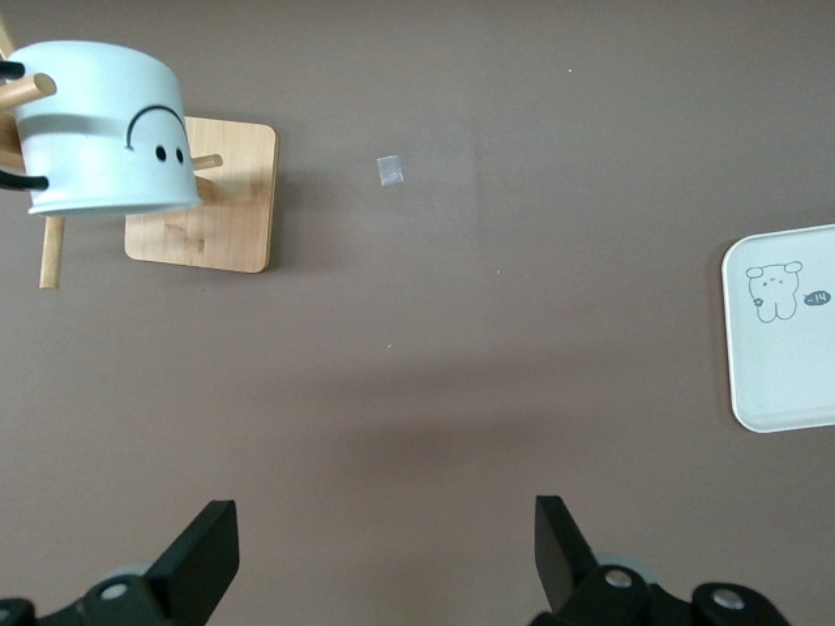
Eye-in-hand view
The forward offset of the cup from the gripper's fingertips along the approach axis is 118 mm.
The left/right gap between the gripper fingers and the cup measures 161 mm left.
